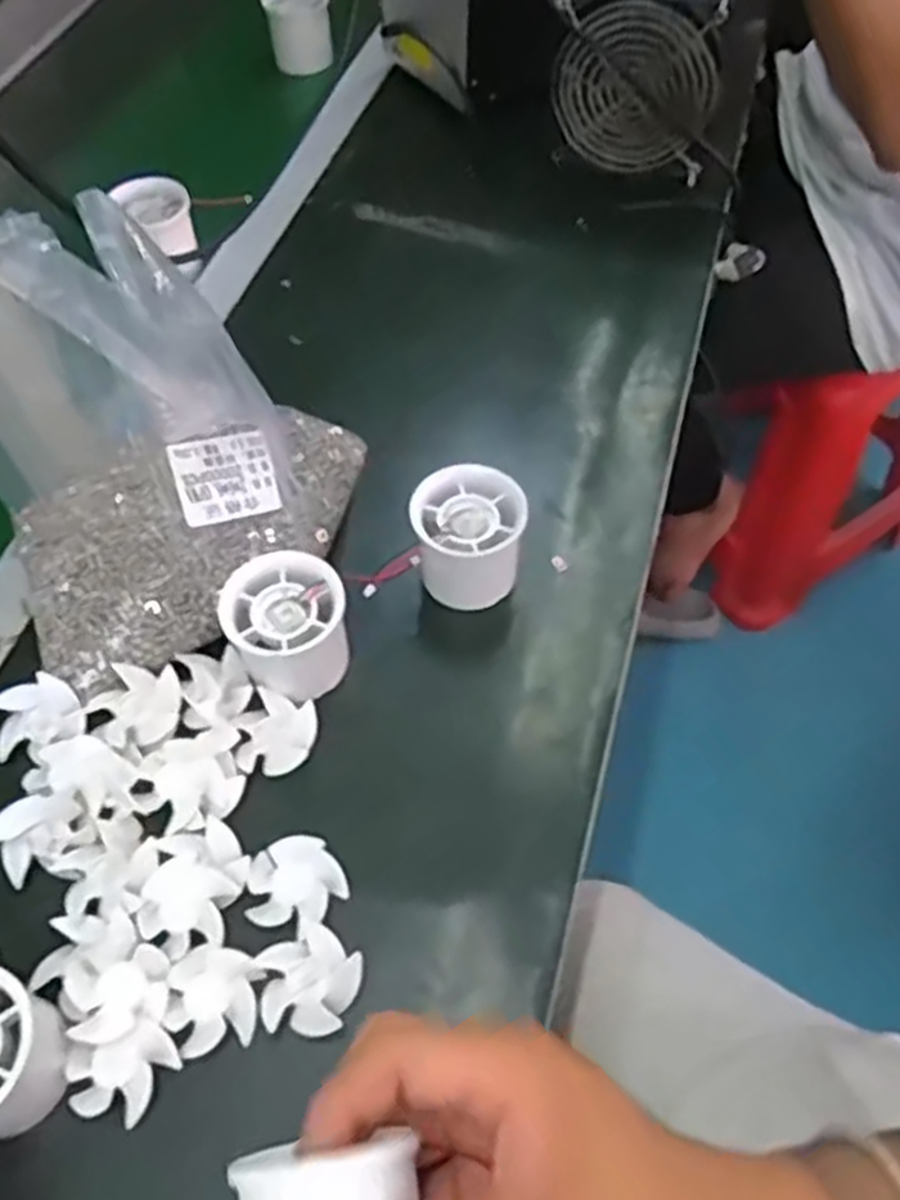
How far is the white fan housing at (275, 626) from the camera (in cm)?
45.2
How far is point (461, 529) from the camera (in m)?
0.453
